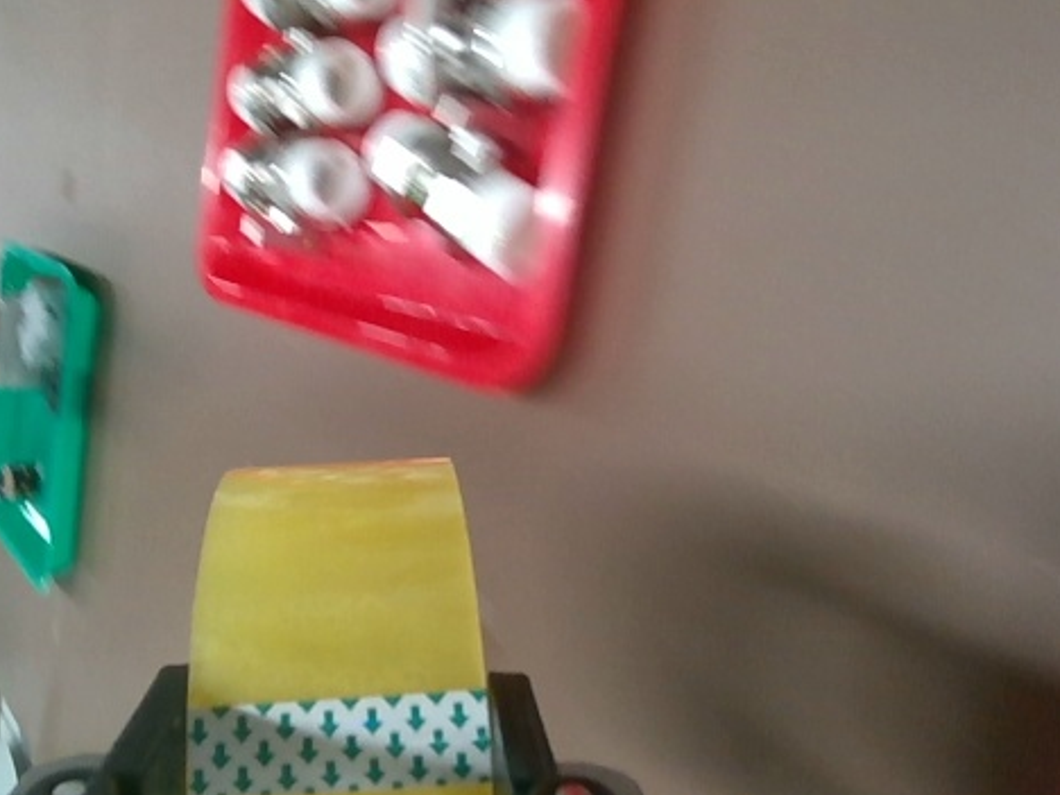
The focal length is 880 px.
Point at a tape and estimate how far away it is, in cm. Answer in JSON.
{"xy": [340, 734], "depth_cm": 13.8}
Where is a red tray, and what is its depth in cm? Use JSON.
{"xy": [386, 286], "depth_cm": 49.7}
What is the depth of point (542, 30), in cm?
35.8
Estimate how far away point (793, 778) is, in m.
0.320
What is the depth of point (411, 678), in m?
0.141
